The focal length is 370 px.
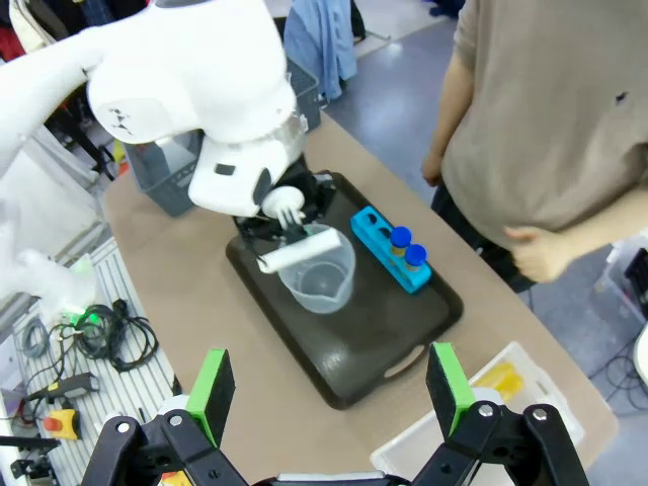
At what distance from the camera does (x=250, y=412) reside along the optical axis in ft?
1.962

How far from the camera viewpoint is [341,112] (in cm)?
209.6

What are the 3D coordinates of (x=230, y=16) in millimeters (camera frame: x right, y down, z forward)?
(-64, -158, 209)

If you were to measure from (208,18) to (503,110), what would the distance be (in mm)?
475

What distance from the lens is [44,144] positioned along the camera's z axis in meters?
1.597

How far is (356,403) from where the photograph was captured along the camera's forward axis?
0.556 m

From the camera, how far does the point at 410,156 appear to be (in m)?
1.893

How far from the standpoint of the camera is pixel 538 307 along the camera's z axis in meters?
1.414

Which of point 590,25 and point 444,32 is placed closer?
point 590,25

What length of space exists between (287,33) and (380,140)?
77.5 centimetres

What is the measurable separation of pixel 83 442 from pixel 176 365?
1.487 ft

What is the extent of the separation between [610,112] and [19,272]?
1116mm

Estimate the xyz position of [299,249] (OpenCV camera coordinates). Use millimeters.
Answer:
(-23, 0, 326)

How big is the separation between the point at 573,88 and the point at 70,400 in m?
1.263

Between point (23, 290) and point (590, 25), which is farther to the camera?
point (23, 290)

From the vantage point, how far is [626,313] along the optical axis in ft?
4.288

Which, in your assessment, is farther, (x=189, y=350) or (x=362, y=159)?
(x=362, y=159)

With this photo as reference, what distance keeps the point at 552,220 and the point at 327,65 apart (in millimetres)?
1577

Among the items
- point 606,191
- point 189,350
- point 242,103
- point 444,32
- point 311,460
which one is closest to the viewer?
point 242,103

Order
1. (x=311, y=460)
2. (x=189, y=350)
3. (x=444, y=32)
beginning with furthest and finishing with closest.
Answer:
(x=444, y=32) > (x=189, y=350) > (x=311, y=460)

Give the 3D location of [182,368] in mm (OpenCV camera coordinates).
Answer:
(-274, 229, 650)

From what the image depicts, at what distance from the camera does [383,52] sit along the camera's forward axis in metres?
2.313

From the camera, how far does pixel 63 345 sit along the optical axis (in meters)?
0.787
